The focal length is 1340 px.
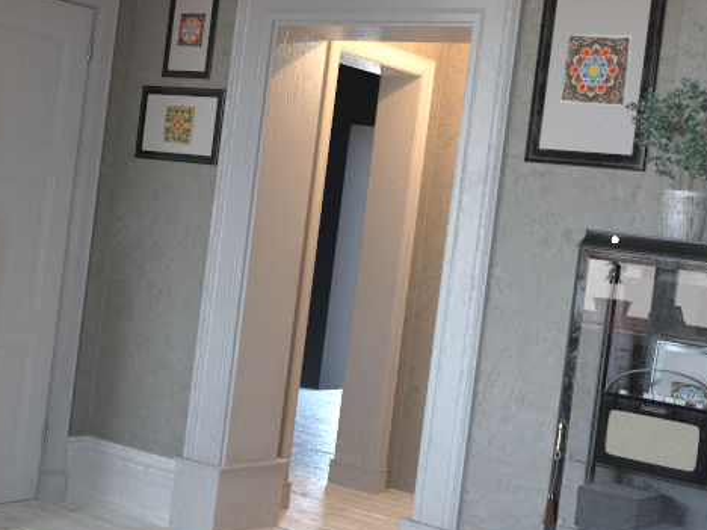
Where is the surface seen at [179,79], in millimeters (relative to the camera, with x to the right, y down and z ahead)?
(-778, -828, 5904)

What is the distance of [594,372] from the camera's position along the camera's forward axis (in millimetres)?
4097

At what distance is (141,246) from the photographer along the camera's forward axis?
19.6 ft

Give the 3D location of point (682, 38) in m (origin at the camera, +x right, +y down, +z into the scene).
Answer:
(1.07, -0.74, 4.43)

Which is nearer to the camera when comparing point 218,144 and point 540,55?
point 540,55

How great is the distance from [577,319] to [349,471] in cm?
325

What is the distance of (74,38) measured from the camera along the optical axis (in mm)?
5740

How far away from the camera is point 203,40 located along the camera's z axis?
19.1ft

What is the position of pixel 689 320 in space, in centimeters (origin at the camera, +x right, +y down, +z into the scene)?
(96, 16, 394)

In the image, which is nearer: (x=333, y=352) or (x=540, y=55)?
(x=540, y=55)

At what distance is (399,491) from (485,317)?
2.48m

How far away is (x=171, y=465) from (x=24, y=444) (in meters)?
0.65

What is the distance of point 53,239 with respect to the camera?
5.78 meters

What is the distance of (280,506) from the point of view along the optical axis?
6.02 metres

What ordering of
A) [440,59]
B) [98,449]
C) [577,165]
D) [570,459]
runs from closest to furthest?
[570,459] → [577,165] → [98,449] → [440,59]

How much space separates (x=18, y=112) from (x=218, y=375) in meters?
1.39

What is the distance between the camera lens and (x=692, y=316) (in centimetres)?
394

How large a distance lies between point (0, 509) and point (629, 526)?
9.35 ft

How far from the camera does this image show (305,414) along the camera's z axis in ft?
31.7

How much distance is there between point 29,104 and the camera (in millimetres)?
5567

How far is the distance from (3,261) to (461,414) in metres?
2.03

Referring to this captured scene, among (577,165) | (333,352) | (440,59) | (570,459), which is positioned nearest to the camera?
(570,459)

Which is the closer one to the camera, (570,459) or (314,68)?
(570,459)
